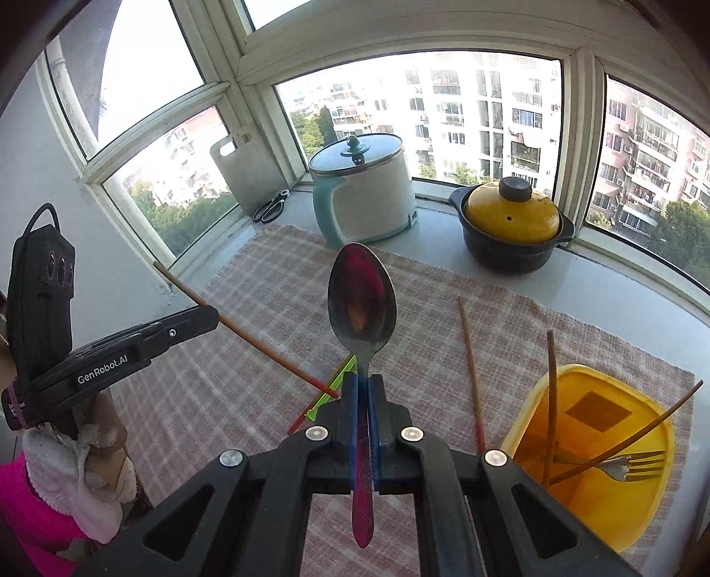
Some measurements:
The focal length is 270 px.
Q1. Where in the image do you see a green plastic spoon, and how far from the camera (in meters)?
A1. not found

Q2. How far away from the viewer does pixel (456, 174) sit, in meters? Leave out the unit.
A2. 0.47

Q3. camera to pixel (284, 471) distance pls
I need it in meters. Leave out the unit.
A3. 0.06

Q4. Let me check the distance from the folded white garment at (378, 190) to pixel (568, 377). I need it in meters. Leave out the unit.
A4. folded white garment not found

Q5. Give the pixel coordinates of a spoon.
A5. (362, 302)

